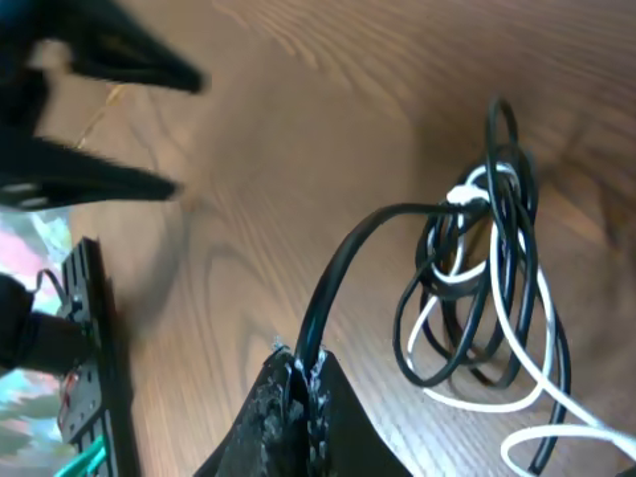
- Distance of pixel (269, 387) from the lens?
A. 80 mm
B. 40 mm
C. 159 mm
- A.
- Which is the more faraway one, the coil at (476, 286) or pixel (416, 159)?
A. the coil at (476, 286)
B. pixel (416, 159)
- B.
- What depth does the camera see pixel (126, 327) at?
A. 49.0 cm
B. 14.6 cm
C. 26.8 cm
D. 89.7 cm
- A.
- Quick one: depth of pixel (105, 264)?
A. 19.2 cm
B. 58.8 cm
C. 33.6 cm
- B.
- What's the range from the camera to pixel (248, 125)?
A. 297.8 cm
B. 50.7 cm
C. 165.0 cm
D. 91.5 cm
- B.
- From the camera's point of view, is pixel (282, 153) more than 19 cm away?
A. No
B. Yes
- B.
